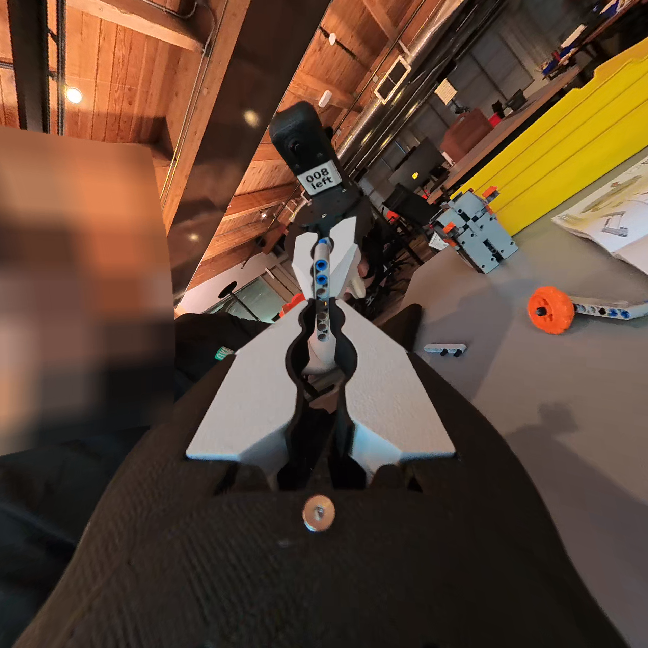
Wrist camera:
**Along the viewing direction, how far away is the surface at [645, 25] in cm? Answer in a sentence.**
From the lens, the surface at [645, 25] is about 275.7 centimetres away.

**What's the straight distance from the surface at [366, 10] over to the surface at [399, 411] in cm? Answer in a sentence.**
The direct distance between the surface at [366, 10] and the surface at [399, 411] works out to 639.6 centimetres.

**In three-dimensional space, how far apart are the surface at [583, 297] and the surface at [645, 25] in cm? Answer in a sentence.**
The direct distance between the surface at [583, 297] and the surface at [645, 25] works out to 496.7 centimetres.

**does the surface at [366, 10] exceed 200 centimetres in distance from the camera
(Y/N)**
Y

